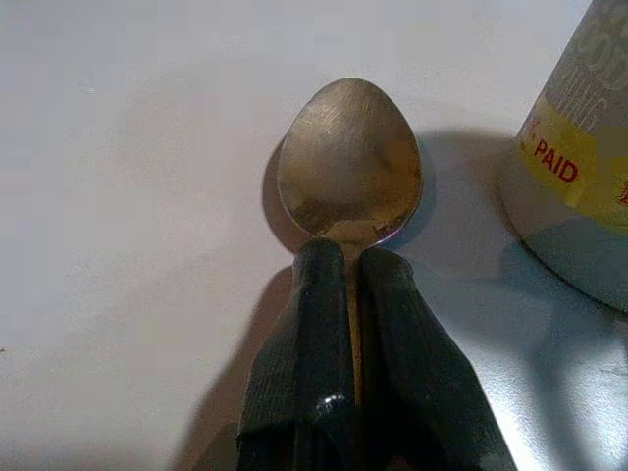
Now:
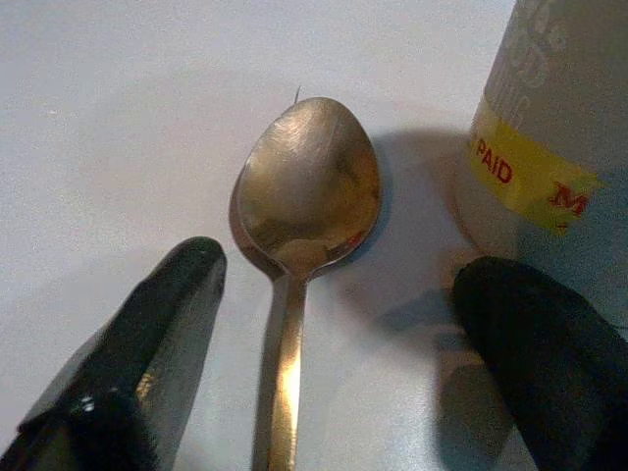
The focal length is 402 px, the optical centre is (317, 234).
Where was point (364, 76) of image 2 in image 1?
[402, 75]
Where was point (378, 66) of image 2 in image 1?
[415, 66]
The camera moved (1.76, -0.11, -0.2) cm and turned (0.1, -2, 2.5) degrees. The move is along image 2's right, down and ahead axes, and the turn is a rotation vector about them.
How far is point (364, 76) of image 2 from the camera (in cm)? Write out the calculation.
In image 1: (402, 75)
Lens distortion: small
With the camera's turn undone = (402, 75) rotated by (-0.1, 2, -2.5) degrees = (410, 71)
Shift in x = 410 - 364 = 46 px
Pixels from centre = 410 - 317 = 93 px
Depth = (focal length * move right - pixels from centre * move ahead) / shift = (402 * 1.76 - 93 * (-0.2)) / 46 = (707.52 - (-18.6)) / 46 = 726.12 / 46 = 15.8 cm
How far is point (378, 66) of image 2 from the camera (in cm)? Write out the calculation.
In image 1: (415, 66)
Lens distortion: small
With the camera's turn undone = (415, 66) rotated by (-0.1, 2, -2.5) degrees = (422, 61)
Shift in x = 422 - 378 = 44 px
Pixels from centre = 422 - 317 = 105 px
Depth = (focal length * move right - pixels from centre * move ahead) / shift = (402 * 1.76 - 105 * (-0.2)) / 44 = (707.52 - (-21)) / 44 = 728.52 / 44 = 16.6 cm
